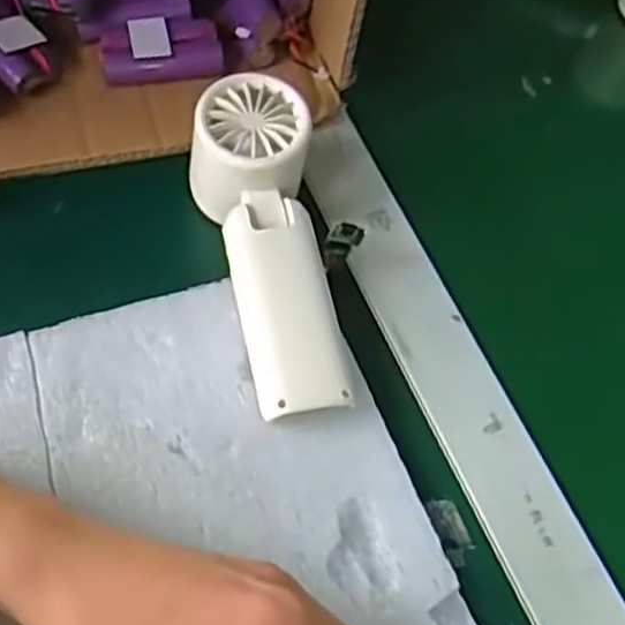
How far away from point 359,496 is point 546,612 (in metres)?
0.090

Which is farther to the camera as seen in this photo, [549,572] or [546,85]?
[546,85]

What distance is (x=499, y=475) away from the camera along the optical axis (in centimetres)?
34.9

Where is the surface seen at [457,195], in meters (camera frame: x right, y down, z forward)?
(0.081, -0.065, 0.462)

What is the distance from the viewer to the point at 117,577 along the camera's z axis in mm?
226

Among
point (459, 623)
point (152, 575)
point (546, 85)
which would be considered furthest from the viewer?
point (546, 85)

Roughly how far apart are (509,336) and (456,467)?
145mm

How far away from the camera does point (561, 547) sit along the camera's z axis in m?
0.334

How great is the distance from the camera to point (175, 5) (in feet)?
1.459

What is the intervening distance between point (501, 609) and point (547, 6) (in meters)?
0.419

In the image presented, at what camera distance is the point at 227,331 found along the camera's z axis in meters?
0.354

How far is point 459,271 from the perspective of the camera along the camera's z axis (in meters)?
0.454

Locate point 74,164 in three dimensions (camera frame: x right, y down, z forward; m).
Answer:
(-0.127, -0.079, 0.404)

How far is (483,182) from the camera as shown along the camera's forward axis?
0.470m

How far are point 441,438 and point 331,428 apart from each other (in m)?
0.058

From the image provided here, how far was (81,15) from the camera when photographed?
0.429 metres

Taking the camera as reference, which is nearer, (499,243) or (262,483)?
(262,483)

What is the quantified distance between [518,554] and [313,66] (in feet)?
0.931

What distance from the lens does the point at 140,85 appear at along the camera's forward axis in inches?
17.02

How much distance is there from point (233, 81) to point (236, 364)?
0.136 m

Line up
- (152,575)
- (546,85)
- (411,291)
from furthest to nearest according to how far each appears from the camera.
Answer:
(546,85) > (411,291) > (152,575)

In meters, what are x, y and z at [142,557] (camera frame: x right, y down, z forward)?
(-0.054, 0.079, 0.234)

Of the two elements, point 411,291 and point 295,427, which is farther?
point 411,291
